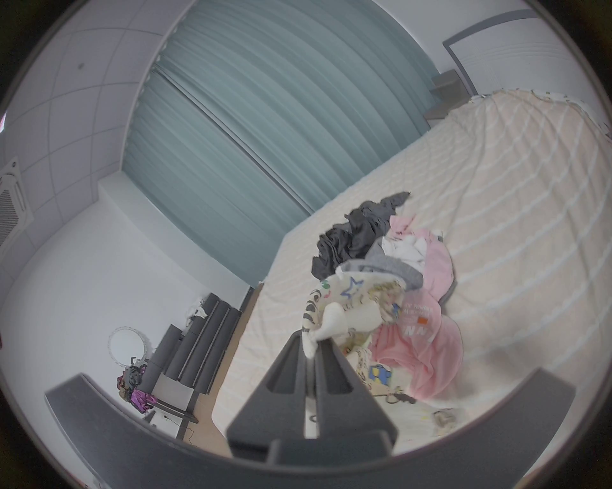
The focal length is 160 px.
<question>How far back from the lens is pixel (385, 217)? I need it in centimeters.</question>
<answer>55.5 centimeters</answer>
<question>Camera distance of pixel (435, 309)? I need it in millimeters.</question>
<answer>225 millimeters</answer>
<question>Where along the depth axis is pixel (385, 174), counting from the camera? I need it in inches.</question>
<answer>33.9 inches</answer>
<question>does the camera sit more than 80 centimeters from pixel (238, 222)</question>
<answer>yes</answer>
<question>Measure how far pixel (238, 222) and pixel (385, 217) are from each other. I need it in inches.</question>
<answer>66.1 inches</answer>
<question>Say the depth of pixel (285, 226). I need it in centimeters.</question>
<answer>178.2 centimeters</answer>
